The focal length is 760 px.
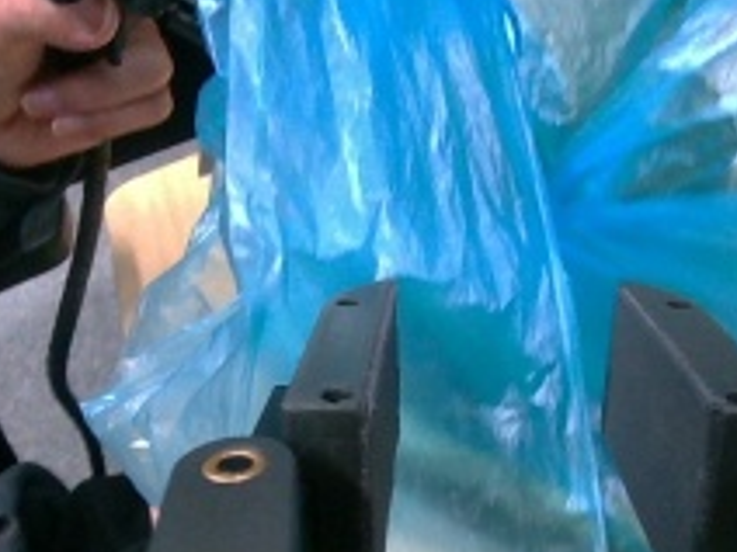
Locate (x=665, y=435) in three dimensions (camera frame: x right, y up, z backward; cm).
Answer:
(3.3, -1.8, -8.0)

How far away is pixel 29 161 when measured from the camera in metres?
0.327

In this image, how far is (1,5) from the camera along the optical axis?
0.854ft

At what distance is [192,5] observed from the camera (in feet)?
0.737

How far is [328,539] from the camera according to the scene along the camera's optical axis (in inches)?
2.92

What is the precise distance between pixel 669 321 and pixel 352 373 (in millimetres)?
39

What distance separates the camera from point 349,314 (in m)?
0.093

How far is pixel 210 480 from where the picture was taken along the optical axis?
65 mm

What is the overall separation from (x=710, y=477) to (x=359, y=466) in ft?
0.112

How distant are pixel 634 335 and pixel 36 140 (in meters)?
0.286

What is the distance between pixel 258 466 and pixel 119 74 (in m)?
0.255

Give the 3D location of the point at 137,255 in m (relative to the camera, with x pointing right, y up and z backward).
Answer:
(-0.153, 0.013, -0.519)

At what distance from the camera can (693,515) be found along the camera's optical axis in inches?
2.85

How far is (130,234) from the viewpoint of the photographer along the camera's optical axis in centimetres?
53.9

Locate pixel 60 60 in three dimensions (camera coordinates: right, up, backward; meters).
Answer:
(-0.111, 0.078, -0.288)

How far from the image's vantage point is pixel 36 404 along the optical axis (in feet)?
4.283
